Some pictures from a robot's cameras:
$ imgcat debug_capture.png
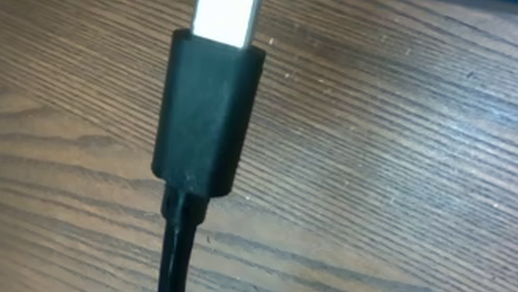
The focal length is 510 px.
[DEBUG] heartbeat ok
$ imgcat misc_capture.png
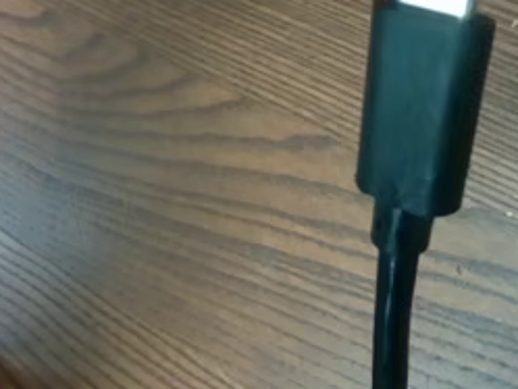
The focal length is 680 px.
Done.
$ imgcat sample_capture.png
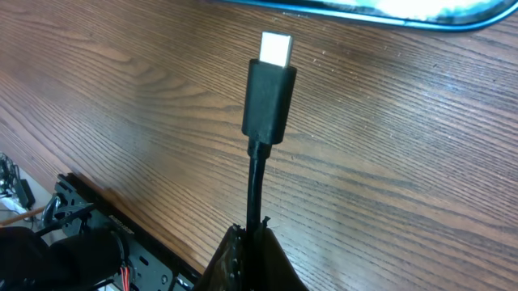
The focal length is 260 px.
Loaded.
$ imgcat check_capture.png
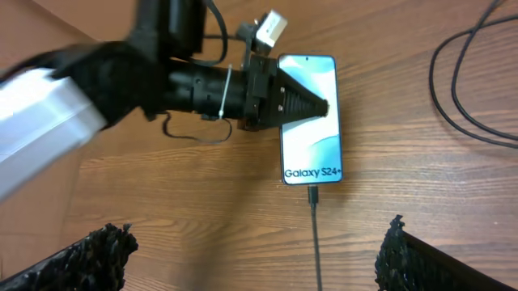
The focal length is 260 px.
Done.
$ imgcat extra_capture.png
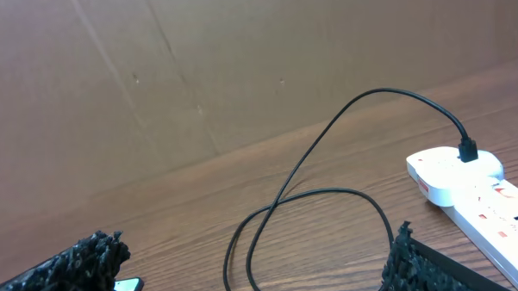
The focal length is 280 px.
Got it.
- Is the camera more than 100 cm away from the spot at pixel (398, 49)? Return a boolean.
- false
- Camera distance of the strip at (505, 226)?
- 24.0 cm
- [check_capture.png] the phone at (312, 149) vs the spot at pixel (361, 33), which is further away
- the spot at pixel (361, 33)
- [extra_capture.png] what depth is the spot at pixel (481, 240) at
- 24.8 cm
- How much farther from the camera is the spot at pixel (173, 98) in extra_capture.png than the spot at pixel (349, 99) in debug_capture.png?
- 35.3 cm
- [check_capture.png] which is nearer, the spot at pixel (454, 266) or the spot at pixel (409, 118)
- the spot at pixel (454, 266)
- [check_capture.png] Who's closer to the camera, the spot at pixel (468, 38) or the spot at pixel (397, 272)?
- the spot at pixel (397, 272)
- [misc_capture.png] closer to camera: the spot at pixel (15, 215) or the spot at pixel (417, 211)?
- the spot at pixel (417, 211)
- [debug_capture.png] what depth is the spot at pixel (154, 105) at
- 27.7 cm
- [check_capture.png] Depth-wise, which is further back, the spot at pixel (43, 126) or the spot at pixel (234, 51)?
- the spot at pixel (234, 51)
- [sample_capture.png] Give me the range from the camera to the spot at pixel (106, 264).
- 29.7 cm
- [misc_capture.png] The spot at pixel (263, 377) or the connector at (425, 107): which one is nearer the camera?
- the connector at (425, 107)
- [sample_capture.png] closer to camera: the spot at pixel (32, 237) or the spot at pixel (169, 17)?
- the spot at pixel (32, 237)
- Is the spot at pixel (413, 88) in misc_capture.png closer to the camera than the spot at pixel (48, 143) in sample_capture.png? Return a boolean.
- true
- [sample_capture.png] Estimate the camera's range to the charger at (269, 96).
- 8.1 cm
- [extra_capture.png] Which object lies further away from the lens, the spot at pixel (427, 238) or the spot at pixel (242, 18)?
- the spot at pixel (242, 18)
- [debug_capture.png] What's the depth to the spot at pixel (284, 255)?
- 25.8 cm
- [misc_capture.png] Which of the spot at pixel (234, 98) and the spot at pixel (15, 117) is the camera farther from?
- the spot at pixel (15, 117)
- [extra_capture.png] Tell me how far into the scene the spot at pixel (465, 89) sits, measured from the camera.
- 52.2 cm
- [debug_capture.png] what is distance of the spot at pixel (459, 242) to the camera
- 24.6 cm
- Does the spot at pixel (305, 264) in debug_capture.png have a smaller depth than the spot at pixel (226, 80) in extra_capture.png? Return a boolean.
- true
